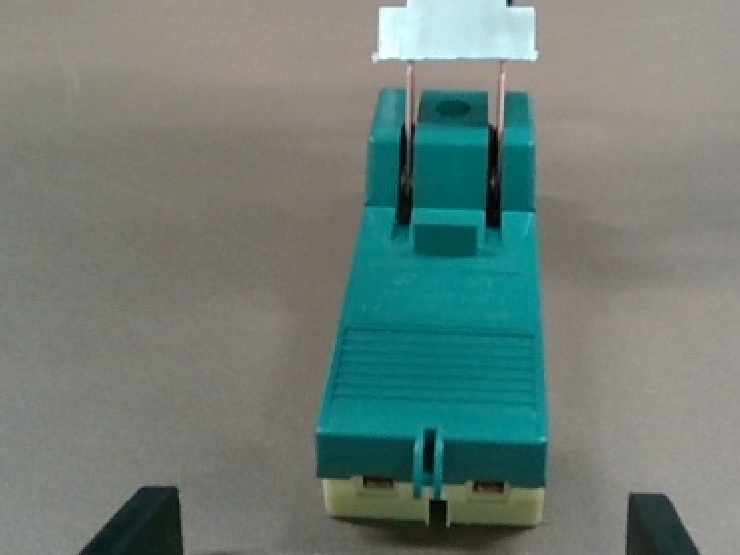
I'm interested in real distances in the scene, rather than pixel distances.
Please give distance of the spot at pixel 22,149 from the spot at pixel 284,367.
about 5.9 in
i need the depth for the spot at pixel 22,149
about 11.2 in
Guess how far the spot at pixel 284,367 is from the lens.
about 7.8 in
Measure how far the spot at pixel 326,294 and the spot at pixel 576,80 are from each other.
about 6.2 in
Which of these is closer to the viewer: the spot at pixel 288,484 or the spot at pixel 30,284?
the spot at pixel 288,484
